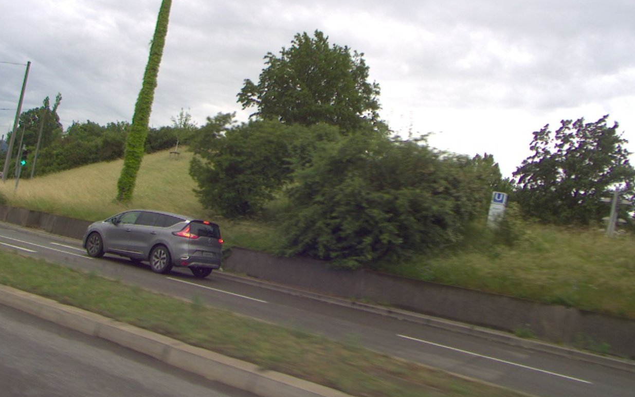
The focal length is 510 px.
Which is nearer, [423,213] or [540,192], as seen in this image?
[423,213]

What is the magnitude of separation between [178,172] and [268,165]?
48.4 ft

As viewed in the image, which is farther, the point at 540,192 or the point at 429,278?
the point at 540,192

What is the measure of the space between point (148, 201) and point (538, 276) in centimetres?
1607

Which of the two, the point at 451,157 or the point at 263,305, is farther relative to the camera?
the point at 451,157

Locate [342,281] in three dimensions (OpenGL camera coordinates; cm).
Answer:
(70, -228, -1460)

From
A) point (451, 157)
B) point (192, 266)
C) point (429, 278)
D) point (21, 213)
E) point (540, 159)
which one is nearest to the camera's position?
point (192, 266)

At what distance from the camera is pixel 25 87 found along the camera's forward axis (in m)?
40.4

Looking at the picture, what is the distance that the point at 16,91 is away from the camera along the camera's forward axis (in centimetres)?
4024

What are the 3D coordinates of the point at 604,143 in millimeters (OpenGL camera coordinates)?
(22668, 4155, -42829)

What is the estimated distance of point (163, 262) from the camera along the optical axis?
13.2m

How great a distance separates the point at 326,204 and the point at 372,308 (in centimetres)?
318

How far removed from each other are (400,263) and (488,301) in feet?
9.75

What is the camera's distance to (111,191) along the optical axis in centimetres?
2696

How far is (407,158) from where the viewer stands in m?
14.3

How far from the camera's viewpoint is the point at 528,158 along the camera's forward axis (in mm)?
48297

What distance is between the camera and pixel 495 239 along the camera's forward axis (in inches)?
636

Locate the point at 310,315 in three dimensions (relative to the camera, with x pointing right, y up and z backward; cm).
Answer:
(-15, -226, -1013)

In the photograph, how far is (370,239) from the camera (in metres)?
13.9

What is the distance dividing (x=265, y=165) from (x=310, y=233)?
4.48 metres

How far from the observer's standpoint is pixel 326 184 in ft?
50.1

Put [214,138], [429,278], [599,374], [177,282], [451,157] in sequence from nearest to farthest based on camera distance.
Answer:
1. [599,374]
2. [177,282]
3. [429,278]
4. [451,157]
5. [214,138]

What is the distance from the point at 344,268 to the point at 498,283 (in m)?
4.03
